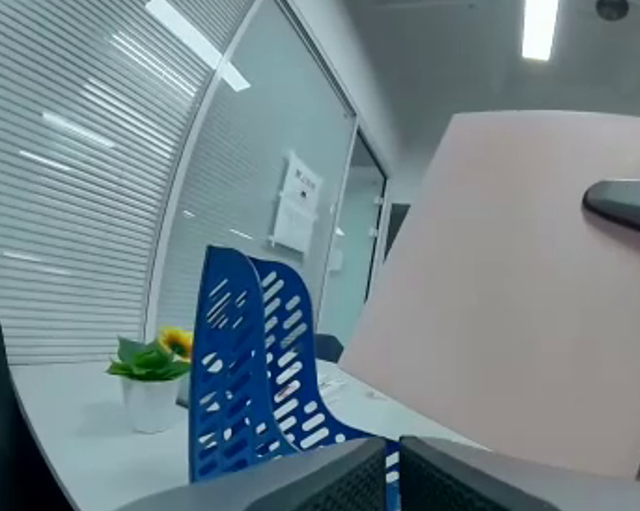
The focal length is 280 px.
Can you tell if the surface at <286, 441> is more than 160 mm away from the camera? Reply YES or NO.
YES

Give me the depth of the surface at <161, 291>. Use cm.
I'd say 90.6 cm.

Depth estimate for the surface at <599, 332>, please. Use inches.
4.5 in or so.

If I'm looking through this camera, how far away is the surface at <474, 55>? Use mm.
It's 2306 mm away.

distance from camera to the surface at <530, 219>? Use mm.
182 mm.

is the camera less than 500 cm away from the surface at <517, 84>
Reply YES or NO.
YES

